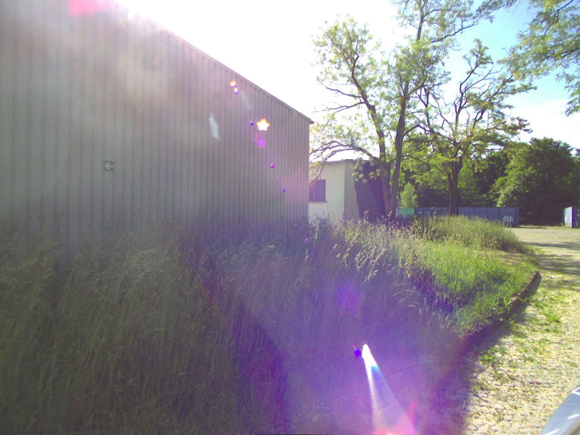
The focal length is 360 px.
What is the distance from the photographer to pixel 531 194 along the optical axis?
57.5 m

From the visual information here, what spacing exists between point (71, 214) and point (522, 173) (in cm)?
6629

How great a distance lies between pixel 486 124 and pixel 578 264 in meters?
12.4

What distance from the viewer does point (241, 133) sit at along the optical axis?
9.08m

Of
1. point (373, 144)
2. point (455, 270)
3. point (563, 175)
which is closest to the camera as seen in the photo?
point (455, 270)

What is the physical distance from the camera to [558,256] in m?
14.3

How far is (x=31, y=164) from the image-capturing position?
534 centimetres

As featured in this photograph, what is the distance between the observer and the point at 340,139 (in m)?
18.4

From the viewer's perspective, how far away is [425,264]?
6.27 metres

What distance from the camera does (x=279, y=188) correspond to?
10.5m

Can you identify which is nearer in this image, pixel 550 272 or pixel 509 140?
pixel 550 272

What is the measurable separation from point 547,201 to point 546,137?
10.2 meters

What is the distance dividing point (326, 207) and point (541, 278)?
46.9ft

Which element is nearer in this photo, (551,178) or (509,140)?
(509,140)

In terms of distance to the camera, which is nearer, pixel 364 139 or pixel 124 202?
pixel 124 202

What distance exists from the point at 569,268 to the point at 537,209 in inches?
2509

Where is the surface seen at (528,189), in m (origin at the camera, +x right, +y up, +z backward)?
(37.91, 4.33, -56.73)

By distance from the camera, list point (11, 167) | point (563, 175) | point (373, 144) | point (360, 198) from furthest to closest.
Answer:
point (563, 175) → point (360, 198) → point (373, 144) → point (11, 167)

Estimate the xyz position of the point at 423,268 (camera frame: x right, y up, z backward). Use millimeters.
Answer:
(2293, -846, -6145)

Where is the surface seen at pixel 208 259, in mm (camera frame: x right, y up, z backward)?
(-929, -455, -4108)

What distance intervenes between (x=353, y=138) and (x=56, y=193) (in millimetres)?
14410

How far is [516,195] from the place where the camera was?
194 feet

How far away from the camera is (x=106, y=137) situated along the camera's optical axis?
20.4 ft
